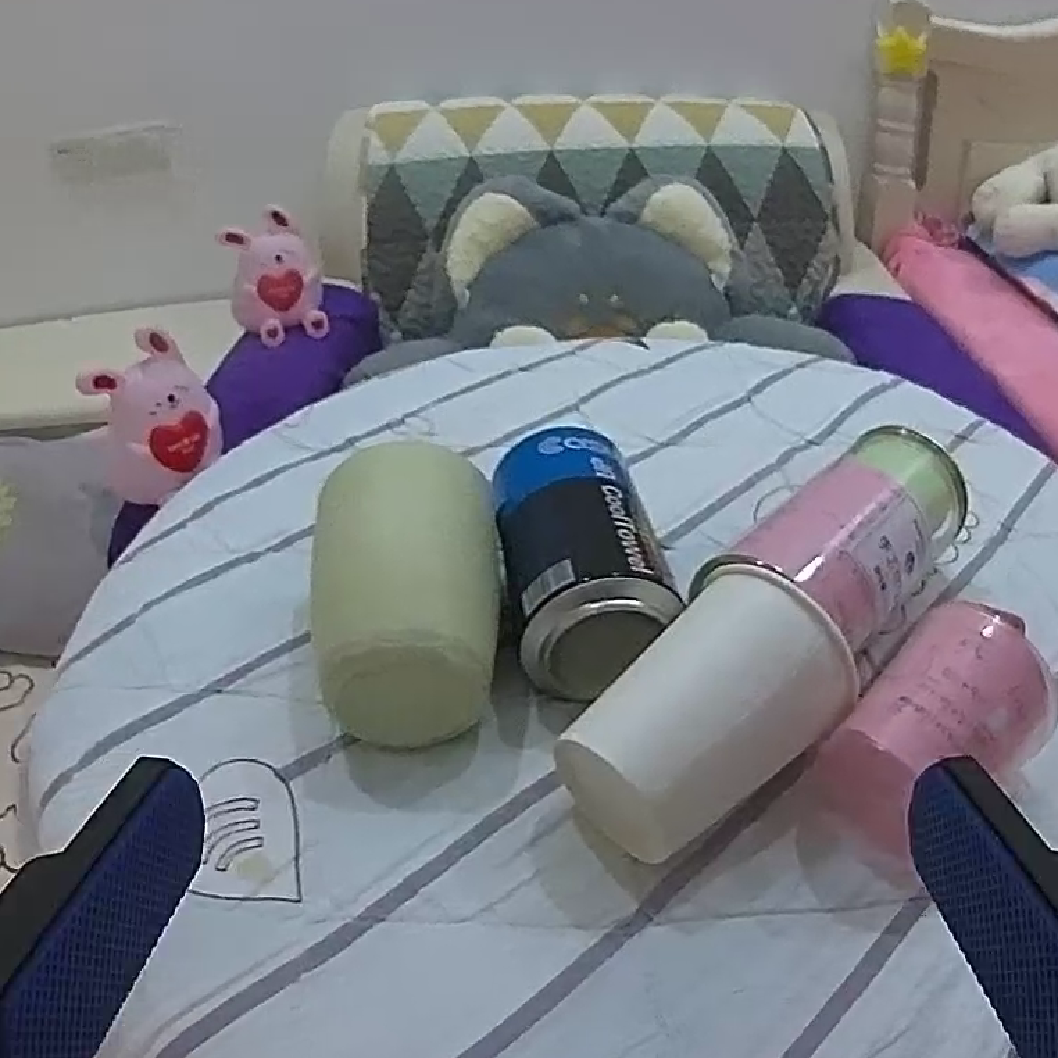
Wedging a spacer between the pink cup seen at [967, 685] and the white paper cup seen at [750, 672], should it be placed just right or left of the white paper cup seen at [750, 672] in the image? Format: JSON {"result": "right"}
Which way should I push the pink cup seen at [967, 685] to get it farther from the white paper cup seen at [750, 672]: left or right, from the camera's view? Format: JSON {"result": "right"}
